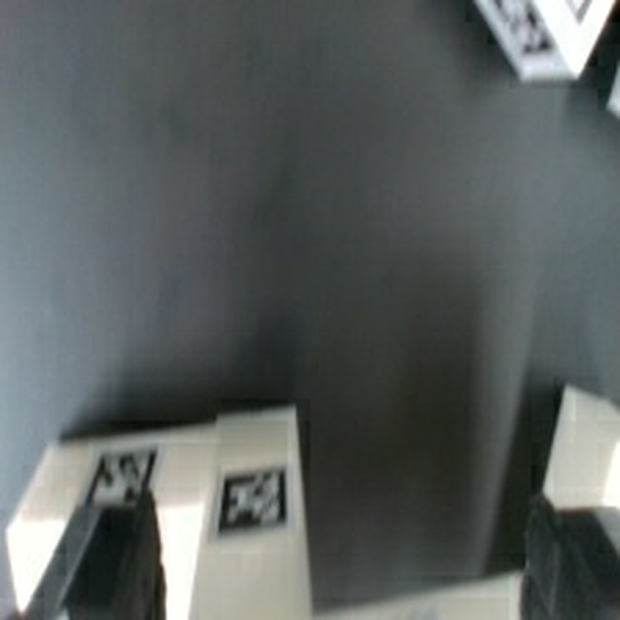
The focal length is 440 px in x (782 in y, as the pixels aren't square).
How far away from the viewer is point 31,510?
13.9 centimetres

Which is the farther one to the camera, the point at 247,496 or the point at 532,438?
the point at 532,438

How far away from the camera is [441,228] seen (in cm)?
16.6

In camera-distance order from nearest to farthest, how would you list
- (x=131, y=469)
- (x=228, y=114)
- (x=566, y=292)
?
(x=131, y=469) < (x=228, y=114) < (x=566, y=292)

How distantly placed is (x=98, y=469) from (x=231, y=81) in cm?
8.3

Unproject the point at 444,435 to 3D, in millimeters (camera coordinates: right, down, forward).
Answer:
(53, 30, 178)

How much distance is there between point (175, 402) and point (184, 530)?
43 mm

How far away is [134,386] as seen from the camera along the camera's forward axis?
162 mm

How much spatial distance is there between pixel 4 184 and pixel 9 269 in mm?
17

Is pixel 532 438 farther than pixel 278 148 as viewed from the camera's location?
Yes

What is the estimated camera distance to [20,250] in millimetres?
151

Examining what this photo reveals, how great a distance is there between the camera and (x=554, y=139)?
16.6cm

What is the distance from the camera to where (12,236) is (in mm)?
150

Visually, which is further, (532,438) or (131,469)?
(532,438)

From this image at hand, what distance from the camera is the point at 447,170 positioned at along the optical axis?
6.44 inches

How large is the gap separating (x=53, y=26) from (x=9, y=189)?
0.114 feet

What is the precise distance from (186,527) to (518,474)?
0.446 ft

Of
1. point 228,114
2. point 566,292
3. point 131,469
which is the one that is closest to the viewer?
point 131,469

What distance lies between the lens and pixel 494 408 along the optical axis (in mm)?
179

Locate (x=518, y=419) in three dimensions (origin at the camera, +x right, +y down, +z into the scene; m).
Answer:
(0.084, 0.027, 0.181)

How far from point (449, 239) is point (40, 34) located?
14.7 centimetres

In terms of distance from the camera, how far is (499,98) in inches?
6.38

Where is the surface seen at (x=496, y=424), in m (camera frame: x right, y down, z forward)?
(0.075, 0.028, 0.180)
